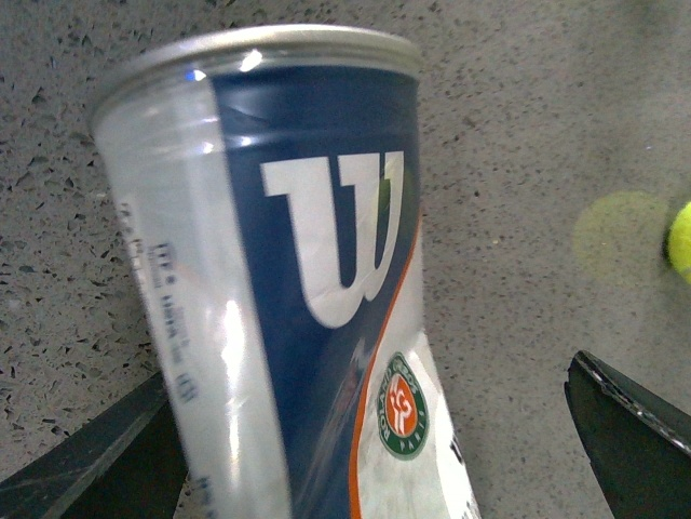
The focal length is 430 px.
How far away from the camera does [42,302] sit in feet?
0.373

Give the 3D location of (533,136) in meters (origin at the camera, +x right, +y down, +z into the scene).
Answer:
(0.091, -0.062, 0.207)

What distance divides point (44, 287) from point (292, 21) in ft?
0.364

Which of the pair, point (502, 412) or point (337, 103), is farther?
point (502, 412)

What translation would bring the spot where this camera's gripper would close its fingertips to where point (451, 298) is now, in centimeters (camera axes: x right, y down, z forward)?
(3.8, -0.8, 8.6)

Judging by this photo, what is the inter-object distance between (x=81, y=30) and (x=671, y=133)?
0.319 m

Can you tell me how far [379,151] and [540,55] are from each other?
17.2 centimetres

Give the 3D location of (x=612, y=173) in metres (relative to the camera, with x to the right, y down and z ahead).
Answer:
(0.151, -0.052, 0.241)

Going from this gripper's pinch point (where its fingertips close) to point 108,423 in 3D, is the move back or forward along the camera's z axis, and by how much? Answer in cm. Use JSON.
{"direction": "back", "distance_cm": 2.9}

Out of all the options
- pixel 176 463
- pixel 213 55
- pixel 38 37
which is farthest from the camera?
pixel 38 37

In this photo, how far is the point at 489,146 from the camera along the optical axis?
0.631ft

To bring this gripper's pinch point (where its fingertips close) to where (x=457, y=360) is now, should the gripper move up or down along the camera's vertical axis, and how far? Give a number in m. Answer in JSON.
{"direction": "down", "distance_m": 0.020}

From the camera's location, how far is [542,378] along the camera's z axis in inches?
8.69

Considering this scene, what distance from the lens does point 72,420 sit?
11.9cm

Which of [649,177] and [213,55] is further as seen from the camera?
[649,177]

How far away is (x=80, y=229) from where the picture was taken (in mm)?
116

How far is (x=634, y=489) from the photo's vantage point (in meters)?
0.080

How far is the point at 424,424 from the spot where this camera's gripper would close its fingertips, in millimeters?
36

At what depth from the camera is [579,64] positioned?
22.1 cm

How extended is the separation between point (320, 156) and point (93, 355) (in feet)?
0.308

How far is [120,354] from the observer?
12.3 centimetres

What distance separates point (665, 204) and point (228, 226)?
0.305 m

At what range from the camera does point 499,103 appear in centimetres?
19.4

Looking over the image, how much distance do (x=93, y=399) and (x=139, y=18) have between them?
0.108 meters

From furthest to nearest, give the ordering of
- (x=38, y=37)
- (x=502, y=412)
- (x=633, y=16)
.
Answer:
(x=633, y=16) → (x=502, y=412) → (x=38, y=37)

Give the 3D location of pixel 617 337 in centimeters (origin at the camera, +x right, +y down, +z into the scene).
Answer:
(16.1, 4.3, 25.3)

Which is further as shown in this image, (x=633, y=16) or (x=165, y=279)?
(x=633, y=16)
